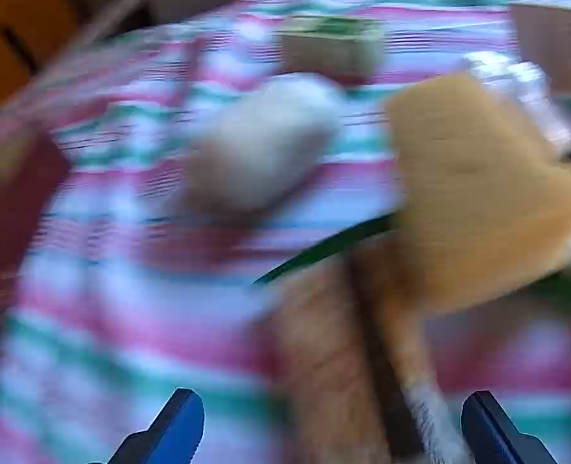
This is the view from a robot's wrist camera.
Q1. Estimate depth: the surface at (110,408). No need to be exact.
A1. 15 centimetres.

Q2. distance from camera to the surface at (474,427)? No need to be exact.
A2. 9 centimetres.

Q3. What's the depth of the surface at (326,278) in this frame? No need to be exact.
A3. 13 centimetres.

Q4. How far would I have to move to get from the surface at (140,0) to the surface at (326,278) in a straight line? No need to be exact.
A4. 106 centimetres.

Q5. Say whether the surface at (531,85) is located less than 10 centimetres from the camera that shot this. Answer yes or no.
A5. No.

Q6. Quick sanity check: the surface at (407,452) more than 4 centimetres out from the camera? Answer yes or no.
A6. Yes.

